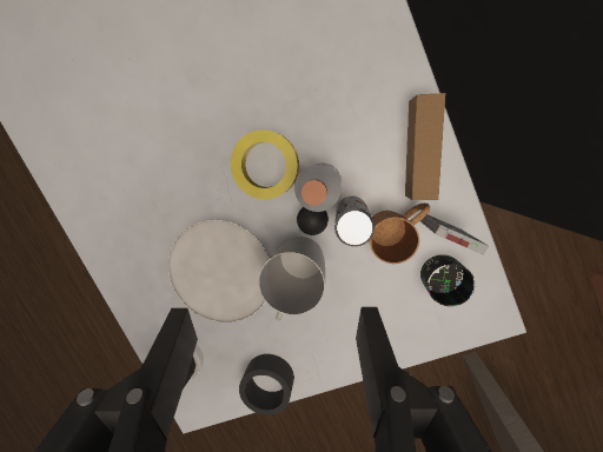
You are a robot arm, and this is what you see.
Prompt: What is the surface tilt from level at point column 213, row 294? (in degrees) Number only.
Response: 0

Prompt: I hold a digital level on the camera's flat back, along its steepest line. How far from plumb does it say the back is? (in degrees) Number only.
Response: 75

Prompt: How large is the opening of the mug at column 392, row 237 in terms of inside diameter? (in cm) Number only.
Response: 6.7

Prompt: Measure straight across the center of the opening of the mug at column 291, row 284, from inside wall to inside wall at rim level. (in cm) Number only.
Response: 9.5

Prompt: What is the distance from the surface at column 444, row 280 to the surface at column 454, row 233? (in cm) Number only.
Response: 14.4

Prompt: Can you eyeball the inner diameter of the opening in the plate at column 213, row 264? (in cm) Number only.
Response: 20.0

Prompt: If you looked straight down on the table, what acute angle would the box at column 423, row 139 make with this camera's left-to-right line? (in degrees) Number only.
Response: 88

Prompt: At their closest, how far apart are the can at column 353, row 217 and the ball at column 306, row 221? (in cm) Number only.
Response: 1.4

